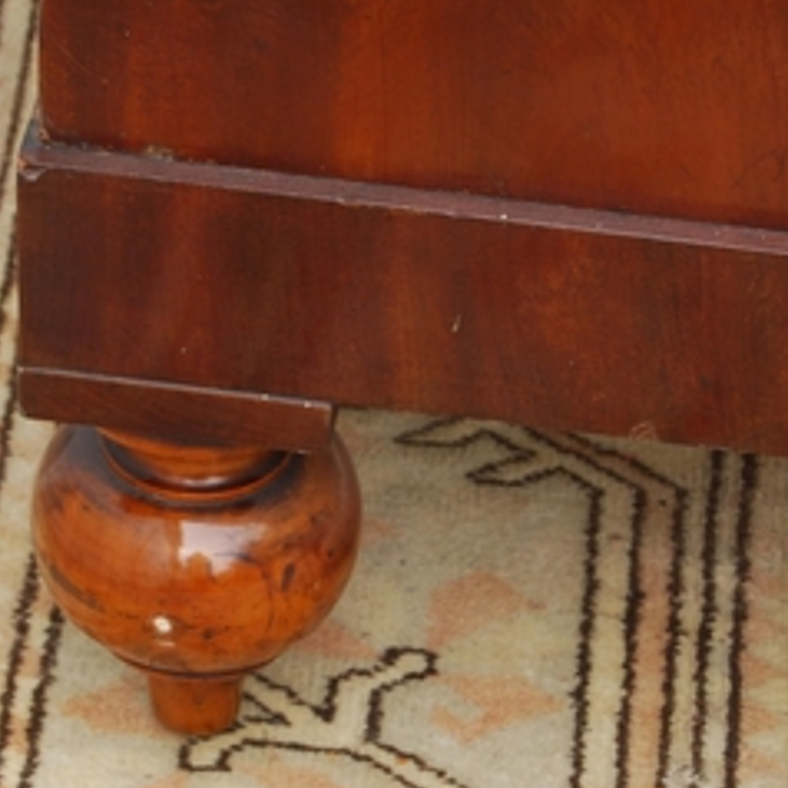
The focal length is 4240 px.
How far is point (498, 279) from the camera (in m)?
1.368
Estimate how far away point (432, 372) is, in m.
1.395
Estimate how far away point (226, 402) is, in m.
1.410
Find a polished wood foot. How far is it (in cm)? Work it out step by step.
Position in the image: (193, 557)
Edges: (34, 531), (349, 577)
Apparent span = √((349 − 34)² + (577 − 531)²) = 318 px
Actual span ≈ 11.0 cm
Distance from the camera = focal length × actual span ÷ apparent span = 4240 × 11.0 ÷ 318 = 146.7 cm
